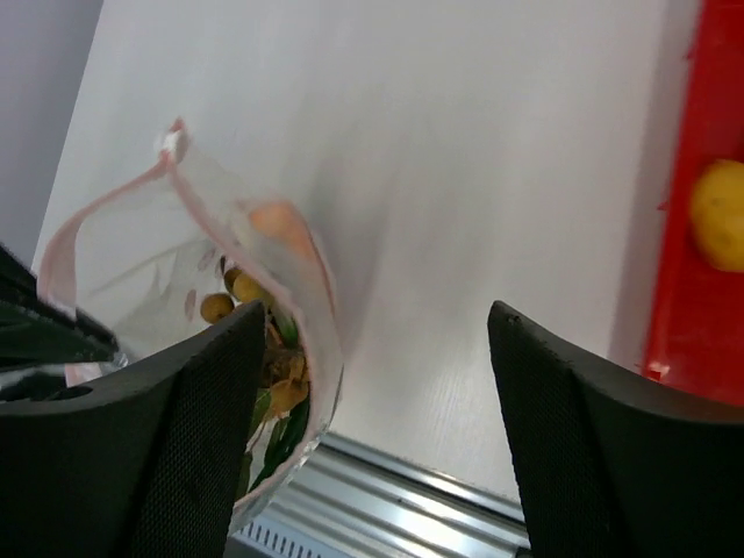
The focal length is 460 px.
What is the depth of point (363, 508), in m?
0.483
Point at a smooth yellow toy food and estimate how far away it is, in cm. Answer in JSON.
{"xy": [716, 206], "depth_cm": 35.2}
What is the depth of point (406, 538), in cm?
46.5
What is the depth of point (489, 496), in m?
0.443
